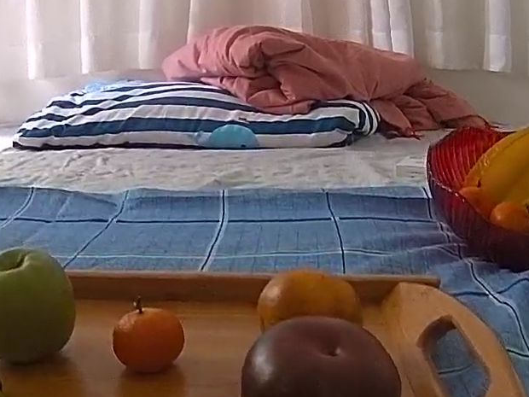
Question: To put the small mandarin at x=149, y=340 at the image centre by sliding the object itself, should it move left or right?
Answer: right

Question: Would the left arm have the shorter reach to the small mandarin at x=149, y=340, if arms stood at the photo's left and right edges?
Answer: yes

